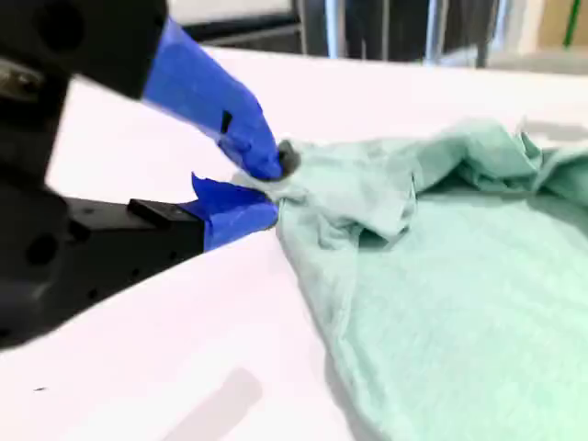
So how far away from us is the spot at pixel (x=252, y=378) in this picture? It's 6.1 inches away.
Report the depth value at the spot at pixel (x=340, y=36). I'd say 60.7 inches.
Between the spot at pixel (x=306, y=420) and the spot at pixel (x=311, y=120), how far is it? About 15.4 inches apart.
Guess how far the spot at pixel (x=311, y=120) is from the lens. About 18.6 inches from the camera.
